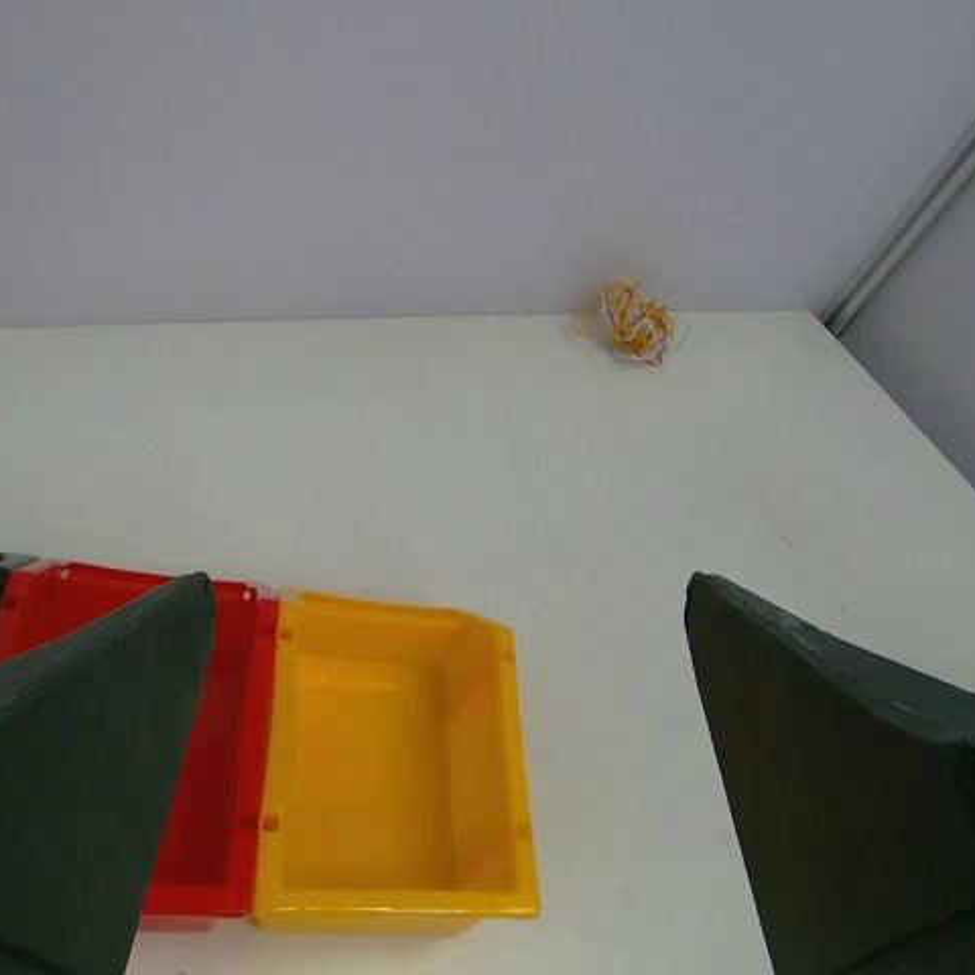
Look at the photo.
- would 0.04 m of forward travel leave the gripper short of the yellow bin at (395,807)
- Yep
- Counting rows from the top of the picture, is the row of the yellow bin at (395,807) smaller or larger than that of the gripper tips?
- Larger
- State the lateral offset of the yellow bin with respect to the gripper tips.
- Left 0.031 m
